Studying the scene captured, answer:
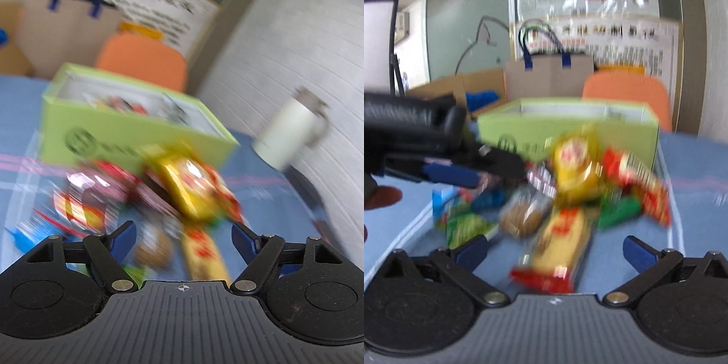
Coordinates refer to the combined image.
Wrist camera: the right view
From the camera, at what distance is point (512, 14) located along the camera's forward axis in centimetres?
96.2

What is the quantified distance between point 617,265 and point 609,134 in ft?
0.568

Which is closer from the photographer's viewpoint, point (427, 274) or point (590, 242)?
point (427, 274)

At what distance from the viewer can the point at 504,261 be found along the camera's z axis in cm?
19.0

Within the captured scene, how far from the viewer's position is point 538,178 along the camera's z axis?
0.818 feet

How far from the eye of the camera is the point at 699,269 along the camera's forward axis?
63 millimetres

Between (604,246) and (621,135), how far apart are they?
0.152 meters

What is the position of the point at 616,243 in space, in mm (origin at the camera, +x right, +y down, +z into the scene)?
(71, 62, 197)

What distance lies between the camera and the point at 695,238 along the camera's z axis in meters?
0.183

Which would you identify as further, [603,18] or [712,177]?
[603,18]

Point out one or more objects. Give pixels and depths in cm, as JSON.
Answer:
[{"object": "round brown cookie packet", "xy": [522, 215], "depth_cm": 21.6}, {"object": "long yellow-and-red packet", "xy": [562, 238], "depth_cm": 17.8}, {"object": "brown paper bag", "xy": [548, 76], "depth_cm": 87.9}, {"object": "lime-green box", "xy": [539, 129], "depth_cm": 30.3}]

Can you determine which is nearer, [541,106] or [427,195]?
[427,195]

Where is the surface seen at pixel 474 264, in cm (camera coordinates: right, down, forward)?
(-4.2, 4.8, 11.1)

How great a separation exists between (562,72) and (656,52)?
522mm

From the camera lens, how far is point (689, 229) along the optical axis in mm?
195

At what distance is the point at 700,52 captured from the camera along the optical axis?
0.710m

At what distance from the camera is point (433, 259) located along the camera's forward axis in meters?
0.076

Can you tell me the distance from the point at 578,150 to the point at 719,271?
0.185 meters
